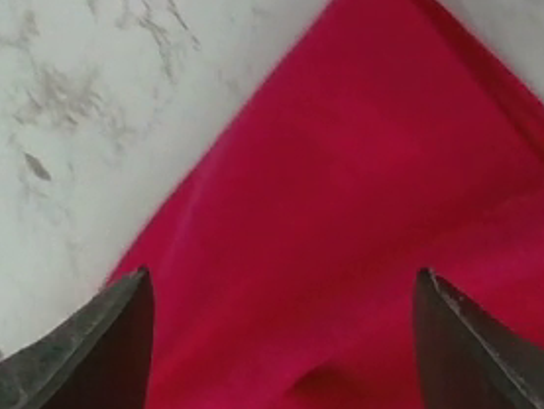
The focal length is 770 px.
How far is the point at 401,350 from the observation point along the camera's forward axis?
229mm

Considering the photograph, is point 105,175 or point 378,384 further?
point 105,175

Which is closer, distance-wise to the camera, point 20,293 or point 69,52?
point 69,52

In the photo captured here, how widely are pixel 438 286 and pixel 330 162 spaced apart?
96 millimetres

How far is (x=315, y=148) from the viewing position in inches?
9.00

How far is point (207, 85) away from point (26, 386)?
6.34 inches

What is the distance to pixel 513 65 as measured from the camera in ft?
0.667

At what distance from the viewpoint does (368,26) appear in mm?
214

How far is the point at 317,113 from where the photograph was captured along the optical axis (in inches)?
8.89

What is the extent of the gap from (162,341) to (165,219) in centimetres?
4.3

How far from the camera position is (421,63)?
21.0 cm

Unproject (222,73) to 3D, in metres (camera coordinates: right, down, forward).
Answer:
(-0.015, -0.041, 0.240)

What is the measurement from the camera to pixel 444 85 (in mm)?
208

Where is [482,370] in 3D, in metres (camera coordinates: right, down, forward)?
(0.027, 0.021, 0.098)

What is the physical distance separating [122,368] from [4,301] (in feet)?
0.628

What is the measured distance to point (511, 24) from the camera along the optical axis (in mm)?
201

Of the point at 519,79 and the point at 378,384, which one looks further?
the point at 378,384
